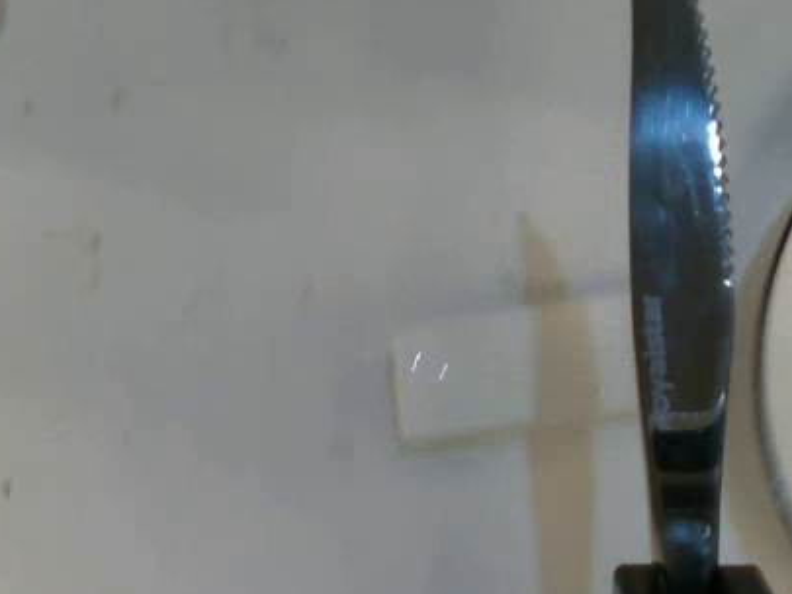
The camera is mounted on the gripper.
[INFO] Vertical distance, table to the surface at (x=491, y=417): 0.016 m
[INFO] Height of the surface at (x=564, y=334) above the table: 0.016 m
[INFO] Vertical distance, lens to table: 0.327 m
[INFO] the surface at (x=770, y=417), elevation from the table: 0.030 m
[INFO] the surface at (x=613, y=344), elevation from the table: 0.017 m
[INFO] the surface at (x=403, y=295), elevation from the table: 0.000 m
